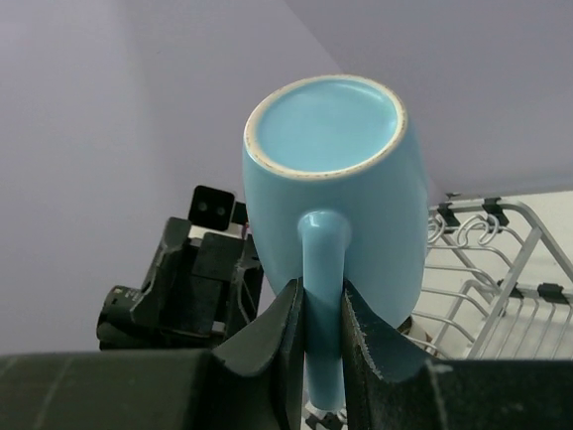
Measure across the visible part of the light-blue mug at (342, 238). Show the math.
Physical span ≈ 6.5 cm
Edges: (261, 259), (426, 217)
Apparent span = √((426 - 261)² + (259 - 217)²) = 170 px
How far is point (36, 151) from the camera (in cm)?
68.4
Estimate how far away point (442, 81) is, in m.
0.74
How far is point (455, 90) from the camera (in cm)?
73.5
